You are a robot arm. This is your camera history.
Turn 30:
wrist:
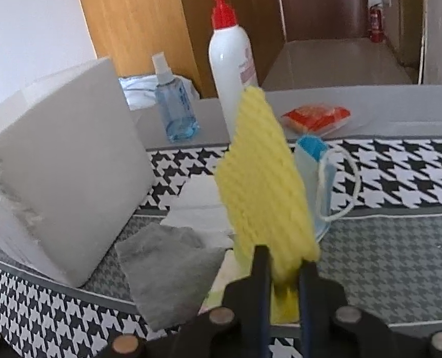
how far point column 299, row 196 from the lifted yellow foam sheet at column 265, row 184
1.7 centimetres

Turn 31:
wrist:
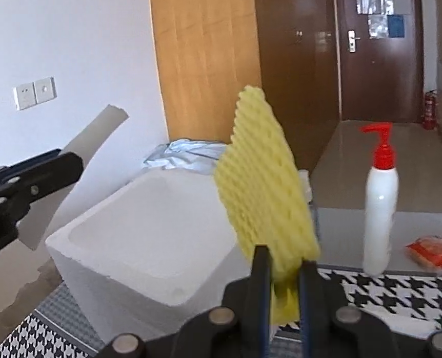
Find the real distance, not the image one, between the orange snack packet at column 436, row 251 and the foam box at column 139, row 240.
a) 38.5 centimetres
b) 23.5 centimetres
a

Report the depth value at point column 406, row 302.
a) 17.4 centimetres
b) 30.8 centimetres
b

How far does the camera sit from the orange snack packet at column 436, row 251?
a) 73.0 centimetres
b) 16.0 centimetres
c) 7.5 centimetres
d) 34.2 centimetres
d

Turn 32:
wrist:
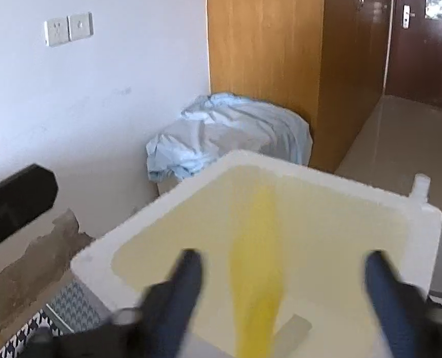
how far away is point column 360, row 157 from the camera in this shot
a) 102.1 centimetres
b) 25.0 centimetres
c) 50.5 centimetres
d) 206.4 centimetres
d

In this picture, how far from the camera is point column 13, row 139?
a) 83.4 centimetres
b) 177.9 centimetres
a

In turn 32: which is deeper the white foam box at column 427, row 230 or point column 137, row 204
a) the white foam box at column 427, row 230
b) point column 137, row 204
b

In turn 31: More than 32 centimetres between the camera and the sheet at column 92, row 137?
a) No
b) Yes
a

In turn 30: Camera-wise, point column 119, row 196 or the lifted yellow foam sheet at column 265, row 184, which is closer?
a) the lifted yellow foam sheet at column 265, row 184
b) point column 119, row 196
a

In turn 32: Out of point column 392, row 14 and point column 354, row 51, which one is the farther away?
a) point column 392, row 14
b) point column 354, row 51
a

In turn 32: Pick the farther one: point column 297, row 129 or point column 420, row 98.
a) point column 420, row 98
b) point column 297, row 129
a

